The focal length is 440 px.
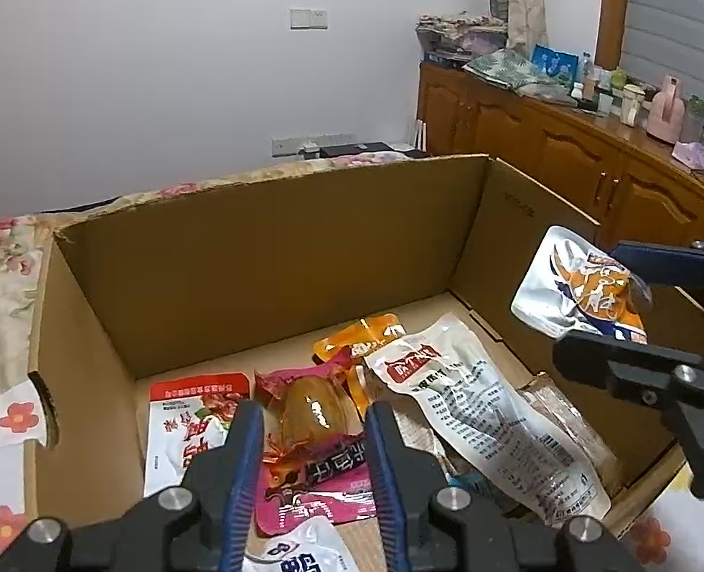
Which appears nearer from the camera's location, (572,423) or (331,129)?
(572,423)

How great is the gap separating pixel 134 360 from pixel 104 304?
0.049m

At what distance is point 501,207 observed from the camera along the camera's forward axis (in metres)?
0.312

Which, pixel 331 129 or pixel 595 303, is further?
pixel 331 129

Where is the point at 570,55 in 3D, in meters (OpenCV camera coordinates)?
(0.945, -0.978, 1.526)

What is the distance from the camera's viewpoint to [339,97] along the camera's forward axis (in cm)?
193.5

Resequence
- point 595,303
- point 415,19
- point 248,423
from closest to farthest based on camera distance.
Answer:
point 248,423 < point 595,303 < point 415,19

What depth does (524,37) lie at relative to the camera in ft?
5.321

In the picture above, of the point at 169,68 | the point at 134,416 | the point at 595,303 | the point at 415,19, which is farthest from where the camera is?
the point at 415,19

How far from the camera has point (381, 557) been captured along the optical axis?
195 mm

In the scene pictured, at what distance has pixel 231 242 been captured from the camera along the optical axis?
25.3 cm

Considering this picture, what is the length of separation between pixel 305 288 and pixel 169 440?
0.134 metres

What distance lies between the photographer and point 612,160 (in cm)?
120.0

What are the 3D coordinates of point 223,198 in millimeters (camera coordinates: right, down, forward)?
(-71, -50, 237)

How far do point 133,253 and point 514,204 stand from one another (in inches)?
10.01

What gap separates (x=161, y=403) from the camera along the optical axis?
0.247m

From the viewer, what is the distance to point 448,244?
1.122 feet

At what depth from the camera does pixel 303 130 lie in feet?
6.435

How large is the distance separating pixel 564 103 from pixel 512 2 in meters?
0.601

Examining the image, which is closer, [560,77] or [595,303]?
[595,303]

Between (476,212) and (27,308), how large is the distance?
2.690 feet

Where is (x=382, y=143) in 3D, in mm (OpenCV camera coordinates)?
(164, -726, 2165)

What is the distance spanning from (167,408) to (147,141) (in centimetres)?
174.2
